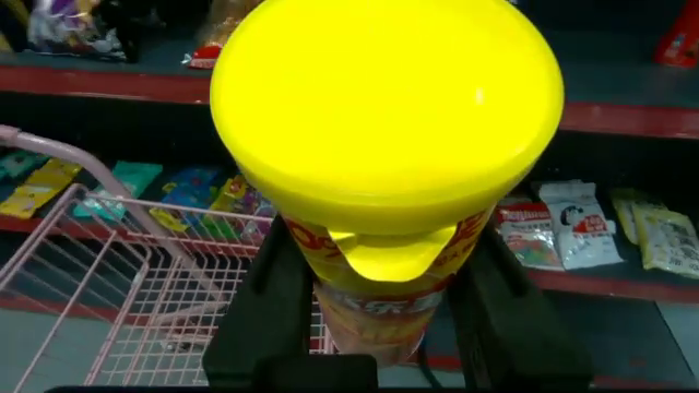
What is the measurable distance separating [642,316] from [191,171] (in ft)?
4.827

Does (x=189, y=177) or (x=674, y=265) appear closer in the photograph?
(x=674, y=265)

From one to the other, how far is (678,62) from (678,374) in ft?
3.081

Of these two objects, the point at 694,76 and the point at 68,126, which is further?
the point at 68,126

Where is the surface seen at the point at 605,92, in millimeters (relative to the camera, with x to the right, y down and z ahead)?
(379, -167, 517)

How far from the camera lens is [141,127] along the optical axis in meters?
1.003

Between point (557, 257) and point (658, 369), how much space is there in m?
0.607

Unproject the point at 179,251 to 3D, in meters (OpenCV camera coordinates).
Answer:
(-0.346, 0.095, 0.727)

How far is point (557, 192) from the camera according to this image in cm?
88.2

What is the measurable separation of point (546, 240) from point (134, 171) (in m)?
1.090

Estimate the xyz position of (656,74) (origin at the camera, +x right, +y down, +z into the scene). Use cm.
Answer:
(49.4, -21.0, 56.3)

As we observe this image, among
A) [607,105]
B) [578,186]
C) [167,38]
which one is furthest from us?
[578,186]

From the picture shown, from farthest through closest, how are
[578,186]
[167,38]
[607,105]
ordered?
[578,186] > [167,38] > [607,105]

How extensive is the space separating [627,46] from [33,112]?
4.781 ft

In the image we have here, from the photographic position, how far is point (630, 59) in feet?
1.992

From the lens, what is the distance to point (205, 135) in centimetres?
100.2

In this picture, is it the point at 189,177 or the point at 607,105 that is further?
the point at 189,177

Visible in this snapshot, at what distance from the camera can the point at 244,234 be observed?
834 mm

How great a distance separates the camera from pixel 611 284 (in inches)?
30.92

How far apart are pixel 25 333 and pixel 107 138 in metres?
0.838

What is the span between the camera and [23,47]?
2.119ft

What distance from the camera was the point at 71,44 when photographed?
1.957 ft

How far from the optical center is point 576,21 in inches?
27.66
